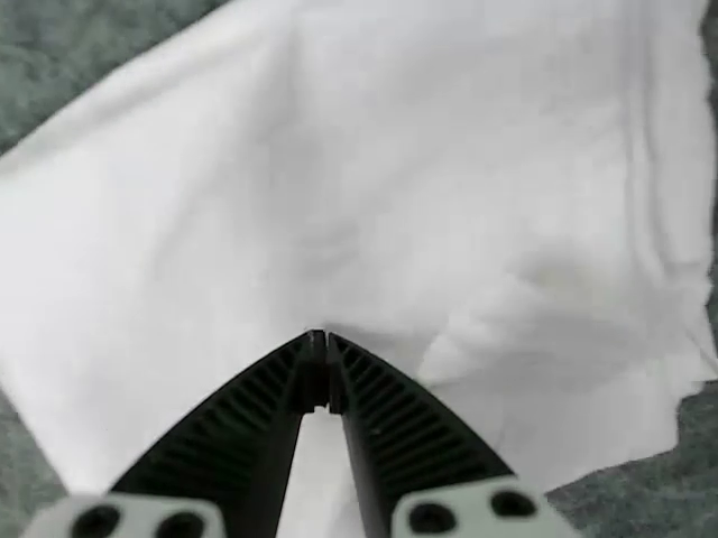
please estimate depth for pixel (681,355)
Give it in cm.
approximately 14.3 cm
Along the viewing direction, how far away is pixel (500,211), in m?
approximately 0.137 m
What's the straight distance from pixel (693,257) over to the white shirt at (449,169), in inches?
approximately 2.8 in
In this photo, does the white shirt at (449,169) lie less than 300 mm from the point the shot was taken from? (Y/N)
Y
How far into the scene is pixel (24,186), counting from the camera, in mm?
approximately 135 mm
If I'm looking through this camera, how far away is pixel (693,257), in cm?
approximately 13.8 cm
